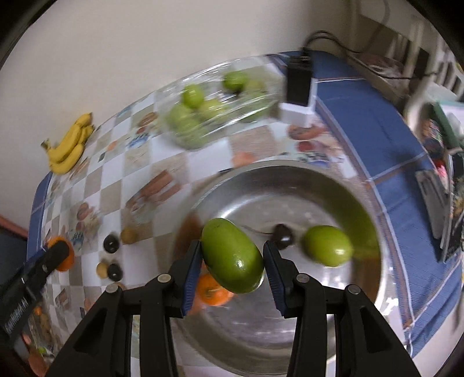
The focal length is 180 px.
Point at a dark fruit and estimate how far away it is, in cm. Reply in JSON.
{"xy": [282, 237], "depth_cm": 17.2}
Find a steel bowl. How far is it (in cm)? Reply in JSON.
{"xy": [244, 335], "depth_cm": 15.7}
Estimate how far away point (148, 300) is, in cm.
6.1
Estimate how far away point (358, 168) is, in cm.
19.7
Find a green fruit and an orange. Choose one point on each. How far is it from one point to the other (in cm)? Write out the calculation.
Green fruit: pixel (232, 258), depth ≈ 10.3 cm
Orange: pixel (210, 292), depth ≈ 15.5 cm
Offset in the image plane ≈ 5.9 cm
Depth offset = 15.5 - 10.3 = 5.2 cm
Total distance = √(offset in the image plane² + depth offset²) = √(5.9² + 5.2²) = 7.9 cm
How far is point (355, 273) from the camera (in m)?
0.151
